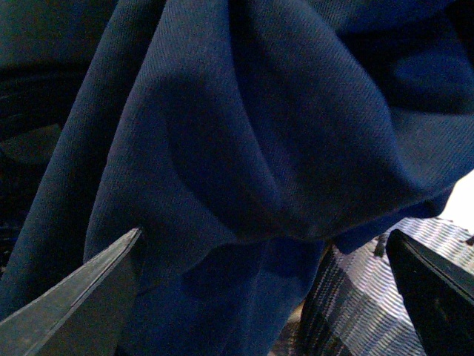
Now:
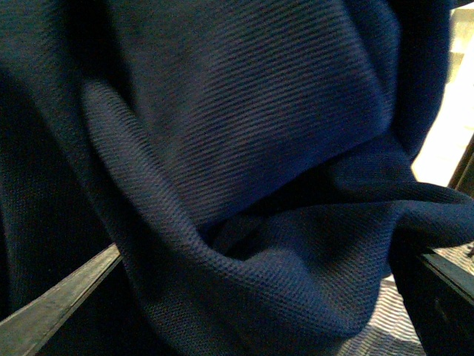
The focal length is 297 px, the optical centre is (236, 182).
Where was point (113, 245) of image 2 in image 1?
on the gripper
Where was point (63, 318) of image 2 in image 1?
on the gripper
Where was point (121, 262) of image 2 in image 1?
on the gripper
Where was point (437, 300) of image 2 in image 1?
on the gripper
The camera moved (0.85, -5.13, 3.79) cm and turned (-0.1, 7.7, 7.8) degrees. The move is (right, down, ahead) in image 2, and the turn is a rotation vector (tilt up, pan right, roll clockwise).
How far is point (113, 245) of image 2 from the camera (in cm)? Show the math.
Match in image 1: it moves with the camera, so can't triangulate
Depth by eye ≈ 8.3 cm
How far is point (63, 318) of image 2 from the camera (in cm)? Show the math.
Match in image 1: it moves with the camera, so can't triangulate
Depth by eye ≈ 6.0 cm
